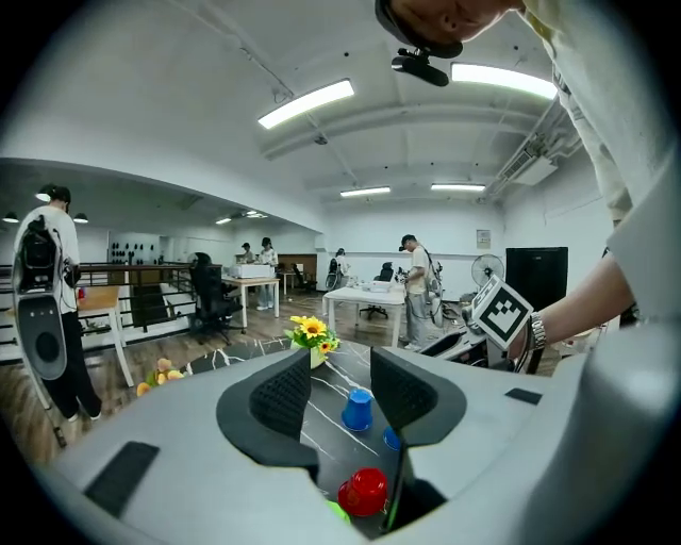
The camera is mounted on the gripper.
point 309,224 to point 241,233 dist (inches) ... 111.8
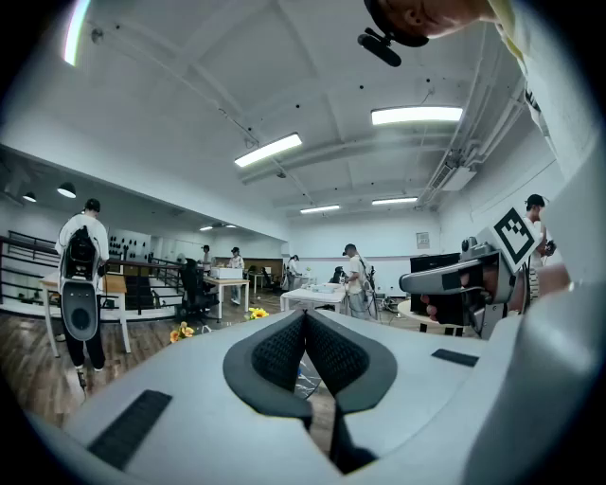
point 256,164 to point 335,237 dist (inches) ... 149.3
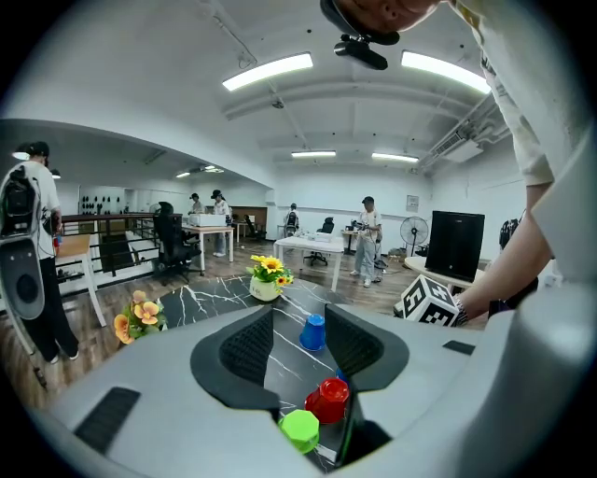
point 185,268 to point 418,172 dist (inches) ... 287.1
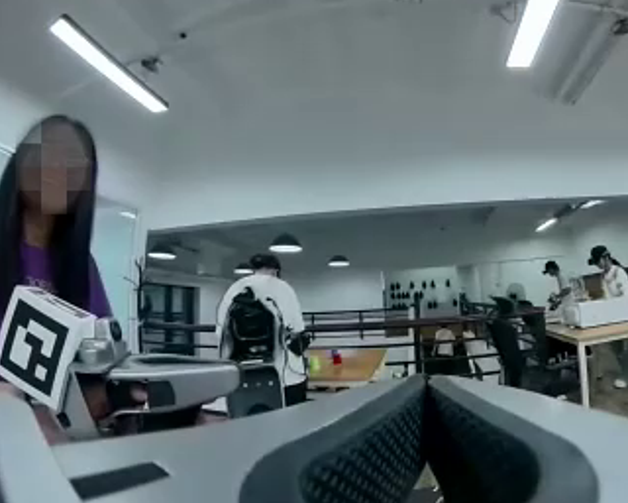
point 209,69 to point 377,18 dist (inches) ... 82.5
